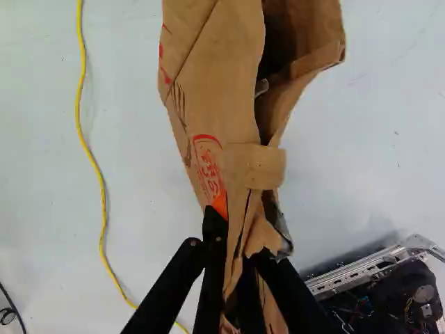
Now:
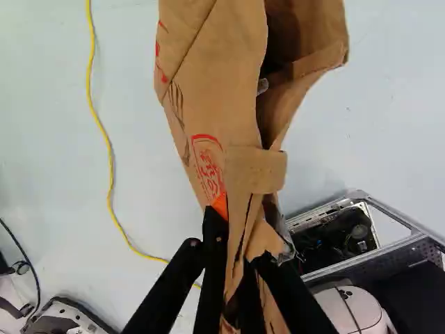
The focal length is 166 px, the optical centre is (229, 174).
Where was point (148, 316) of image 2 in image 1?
on the gripper
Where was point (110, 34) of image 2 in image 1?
[103, 51]
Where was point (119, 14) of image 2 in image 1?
[115, 28]
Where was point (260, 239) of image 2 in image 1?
moved
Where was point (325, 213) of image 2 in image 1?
[376, 266]
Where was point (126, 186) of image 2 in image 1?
[121, 228]
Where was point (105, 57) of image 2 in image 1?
[97, 78]
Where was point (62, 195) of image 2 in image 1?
[48, 237]
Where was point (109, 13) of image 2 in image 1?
[103, 27]
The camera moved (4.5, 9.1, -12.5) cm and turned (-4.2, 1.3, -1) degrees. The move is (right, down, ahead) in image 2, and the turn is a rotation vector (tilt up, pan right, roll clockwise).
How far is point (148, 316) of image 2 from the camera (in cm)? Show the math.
Match in image 1: it moves with the camera, so can't triangulate
Estimated depth ~ 8.0 cm
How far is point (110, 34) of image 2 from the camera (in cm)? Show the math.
Match in image 1: (103, 51)
Lens distortion: too large to triangulate
Estimated depth ~ 56.6 cm
